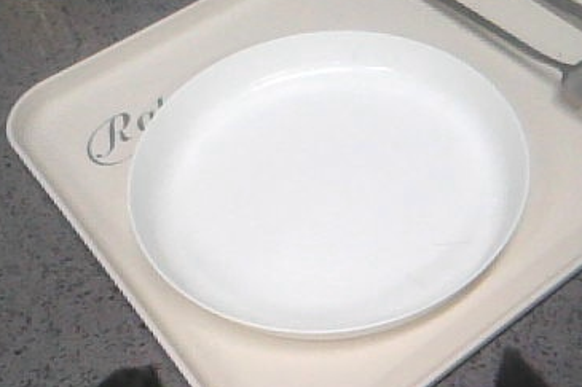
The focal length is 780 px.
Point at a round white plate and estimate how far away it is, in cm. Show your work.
Position in the image: (332, 179)
Opposite edges: (129, 184), (526, 184)
Span in the image = 526 − 129 = 397 px
Physical span ≈ 18.3 cm
Depth = focal length × physical span ÷ span in the image = 780 × 18.3 ÷ 397 = 36.0 cm
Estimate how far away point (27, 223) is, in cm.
38.3
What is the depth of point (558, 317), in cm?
32.6
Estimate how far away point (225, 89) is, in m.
0.41
